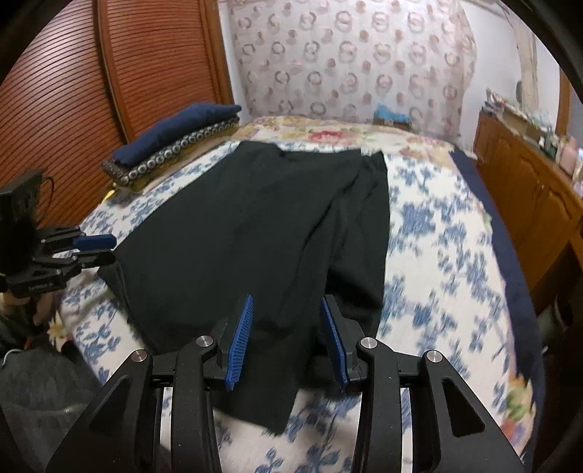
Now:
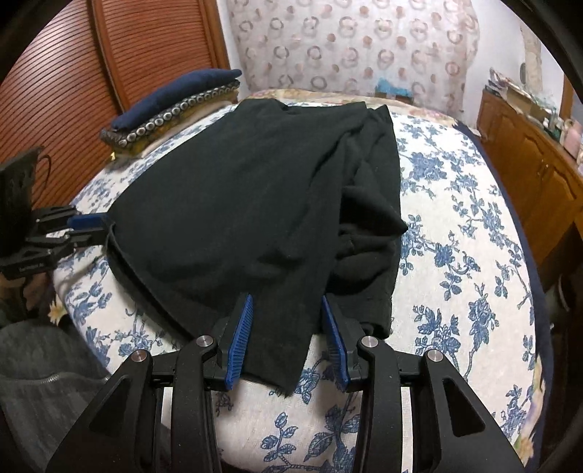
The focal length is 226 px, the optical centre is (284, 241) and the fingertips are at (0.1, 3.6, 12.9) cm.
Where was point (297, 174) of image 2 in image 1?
[290, 240]
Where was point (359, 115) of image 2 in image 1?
[353, 166]
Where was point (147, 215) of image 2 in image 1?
[151, 266]
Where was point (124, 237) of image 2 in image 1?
[131, 288]
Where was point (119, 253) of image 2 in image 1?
[126, 303]
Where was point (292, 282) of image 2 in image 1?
[282, 346]
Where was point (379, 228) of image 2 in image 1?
[361, 301]
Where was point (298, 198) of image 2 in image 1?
[290, 267]
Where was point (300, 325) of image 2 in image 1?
[287, 382]
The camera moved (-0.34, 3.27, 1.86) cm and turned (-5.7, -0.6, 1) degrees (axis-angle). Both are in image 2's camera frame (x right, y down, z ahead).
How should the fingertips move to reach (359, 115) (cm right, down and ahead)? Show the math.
In image 1: (353, 166)
Lens distortion: too large to triangulate
Estimated depth ≈ 23.3 cm
Right of the camera ≈ 9.0 cm
Down from the camera ≈ -15.3 cm
From the fingertips = (right, down, depth) - fingertips = (9.0, -15.3, 23.3) - (0.1, 3.6, 12.9) = (8.9, -18.9, 10.4) cm
Would the fingertips close on that exact spot? no
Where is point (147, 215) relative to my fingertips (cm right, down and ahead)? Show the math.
In image 1: (151, 266)
Lens distortion: too large to triangulate
Estimated depth ≈ 16.3 cm
Right of the camera ≈ -11.6 cm
Down from the camera ≈ -2.2 cm
From the fingertips = (right, down, depth) - fingertips = (-11.6, -2.2, 16.3) - (0.1, 3.6, 12.9) = (-11.7, -5.8, 3.4) cm
Would the fingertips close on that exact spot? no
